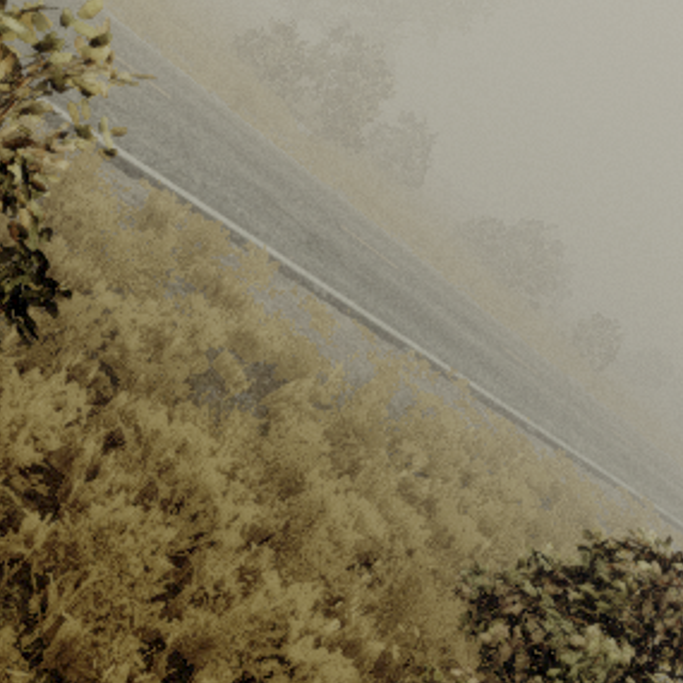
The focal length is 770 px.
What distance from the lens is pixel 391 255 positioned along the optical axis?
16845 millimetres

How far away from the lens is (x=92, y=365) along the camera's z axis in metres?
5.25

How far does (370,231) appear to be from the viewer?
56.8 feet

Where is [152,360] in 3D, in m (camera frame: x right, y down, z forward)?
(-1.41, 0.15, 5.81)

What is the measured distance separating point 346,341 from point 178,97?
18.2 ft

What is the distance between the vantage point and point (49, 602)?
3556 mm

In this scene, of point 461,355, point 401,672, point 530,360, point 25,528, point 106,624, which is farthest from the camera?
point 530,360

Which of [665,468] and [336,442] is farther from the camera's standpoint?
[665,468]

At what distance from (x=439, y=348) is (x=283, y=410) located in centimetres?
698

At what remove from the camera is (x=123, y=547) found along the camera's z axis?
3.57 meters

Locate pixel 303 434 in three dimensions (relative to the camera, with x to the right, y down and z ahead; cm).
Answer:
(-30, 77, 625)

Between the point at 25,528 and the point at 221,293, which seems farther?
the point at 221,293

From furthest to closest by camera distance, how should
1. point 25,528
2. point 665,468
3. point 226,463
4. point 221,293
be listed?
point 665,468 > point 221,293 > point 226,463 > point 25,528

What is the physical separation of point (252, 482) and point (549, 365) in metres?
19.4

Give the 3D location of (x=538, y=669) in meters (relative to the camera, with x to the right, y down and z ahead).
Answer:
(1.39, 2.31, 5.31)

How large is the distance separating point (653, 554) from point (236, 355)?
4.07m

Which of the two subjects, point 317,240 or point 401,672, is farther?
point 317,240

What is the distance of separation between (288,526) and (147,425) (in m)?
1.60

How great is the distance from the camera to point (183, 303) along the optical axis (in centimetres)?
730

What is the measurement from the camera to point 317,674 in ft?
14.4

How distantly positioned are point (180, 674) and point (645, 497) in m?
15.9

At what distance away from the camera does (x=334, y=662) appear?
437 cm

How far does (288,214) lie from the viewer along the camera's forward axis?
12420mm
